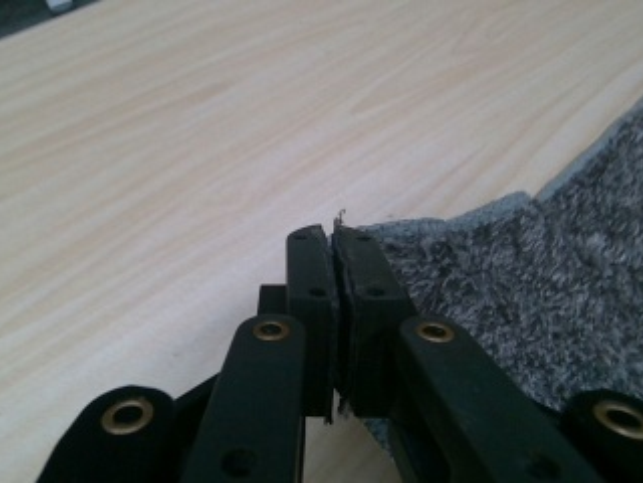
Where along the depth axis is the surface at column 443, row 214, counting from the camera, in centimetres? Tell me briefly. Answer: 18.8 centimetres or so.
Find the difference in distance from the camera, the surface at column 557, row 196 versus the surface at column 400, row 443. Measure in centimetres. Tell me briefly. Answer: 11.6 centimetres more distance.
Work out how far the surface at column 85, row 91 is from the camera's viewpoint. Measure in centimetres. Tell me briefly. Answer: The camera is 22.0 centimetres from the surface at column 85, row 91.
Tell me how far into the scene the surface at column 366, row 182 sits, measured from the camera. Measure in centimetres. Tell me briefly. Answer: 19.5 centimetres, roughly.
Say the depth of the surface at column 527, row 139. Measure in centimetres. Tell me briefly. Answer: About 21.1 centimetres.
